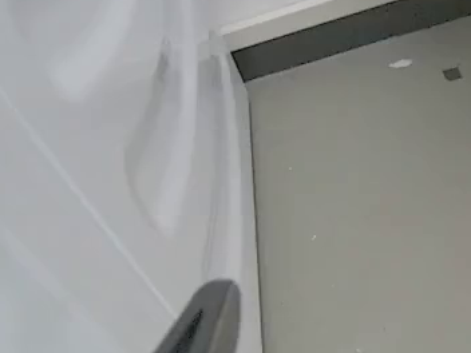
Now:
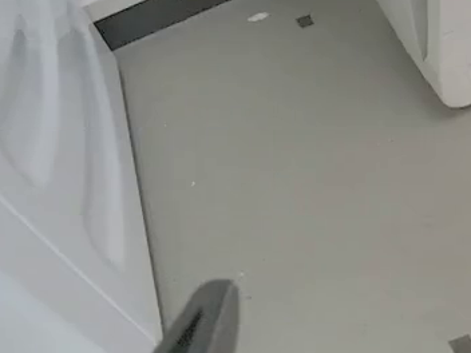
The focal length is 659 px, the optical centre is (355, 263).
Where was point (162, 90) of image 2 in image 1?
[290, 132]
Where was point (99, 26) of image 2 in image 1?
[236, 56]
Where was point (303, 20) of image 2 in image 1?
[450, 73]
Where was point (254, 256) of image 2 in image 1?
[375, 330]
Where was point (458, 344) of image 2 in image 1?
out of view
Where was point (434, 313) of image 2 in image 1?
out of view
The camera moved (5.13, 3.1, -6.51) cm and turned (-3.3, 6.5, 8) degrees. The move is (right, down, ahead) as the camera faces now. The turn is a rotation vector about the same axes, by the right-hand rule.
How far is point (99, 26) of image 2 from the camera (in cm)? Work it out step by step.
Same point in image 1: (236, 56)
Lens distortion: small
Without the rotation = (236, 56) rotated by (3.3, -6.5, -8) degrees = (122, 32)
Parallax in x = 122 − 99 = 23 px
Pixels from centre = 122 − 355 = -233 px
Depth = (focal length × move right − pixels from centre × move ahead) ÷ parallax = (659 × 5.13 − (-233) × (-6.51)) ÷ 23 = (3380.67 − 1516.83) ÷ 23 = 1863.84 ÷ 23 = 81.0 cm
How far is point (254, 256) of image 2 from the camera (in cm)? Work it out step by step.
Same point in image 1: (375, 330)
Lens distortion: small
Without the rotation = (375, 330) rotated by (3.3, -6.5, -8) degrees = (307, 294)
Parallax in x = 307 − 254 = 53 px
Pixels from centre = 307 − 355 = -48 px
Depth = (focal length × move right − pixels from centre × move ahead) ÷ parallax = (659 × 5.13 − (-48) × (-6.51)) ÷ 53 = (3380.67 − 312.48) ÷ 53 = 3068.19 ÷ 53 = 57.9 cm
